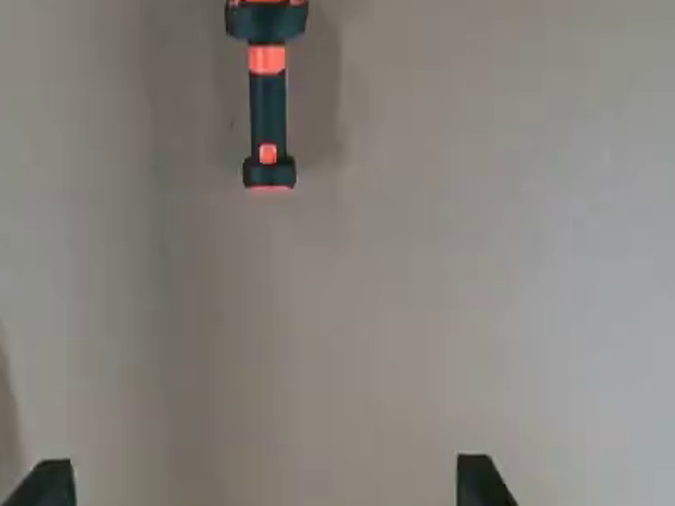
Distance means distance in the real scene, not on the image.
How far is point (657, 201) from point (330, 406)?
389mm

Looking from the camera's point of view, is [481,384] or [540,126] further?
[481,384]

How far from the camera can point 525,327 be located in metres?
0.678

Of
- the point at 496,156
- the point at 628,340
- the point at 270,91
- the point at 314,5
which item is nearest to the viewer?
the point at 270,91

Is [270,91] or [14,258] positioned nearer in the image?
[270,91]

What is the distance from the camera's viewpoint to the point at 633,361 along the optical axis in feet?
2.272

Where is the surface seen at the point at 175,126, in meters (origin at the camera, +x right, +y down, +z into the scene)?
(-0.157, -0.122, 0.616)

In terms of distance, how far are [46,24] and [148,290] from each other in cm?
27.3

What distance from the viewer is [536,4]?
0.609m

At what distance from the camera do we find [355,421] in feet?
2.264

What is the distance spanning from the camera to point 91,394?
668mm

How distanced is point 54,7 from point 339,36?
268mm

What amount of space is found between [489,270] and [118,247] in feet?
1.225

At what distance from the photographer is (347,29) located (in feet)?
1.986

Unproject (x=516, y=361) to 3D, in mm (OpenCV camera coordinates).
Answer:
(185, 112, 686)

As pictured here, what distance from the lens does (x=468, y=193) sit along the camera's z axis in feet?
2.116

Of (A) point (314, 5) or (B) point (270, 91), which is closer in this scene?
(B) point (270, 91)

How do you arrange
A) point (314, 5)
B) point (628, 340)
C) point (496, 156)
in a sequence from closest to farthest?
point (314, 5) → point (496, 156) → point (628, 340)

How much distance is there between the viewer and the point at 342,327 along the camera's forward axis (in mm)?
668

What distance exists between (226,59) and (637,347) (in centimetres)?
50.9

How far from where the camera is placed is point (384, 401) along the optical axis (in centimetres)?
68.7

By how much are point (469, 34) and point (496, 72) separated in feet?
0.147

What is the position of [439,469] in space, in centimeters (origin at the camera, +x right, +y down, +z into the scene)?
(10.9, 23.2, 70.8)
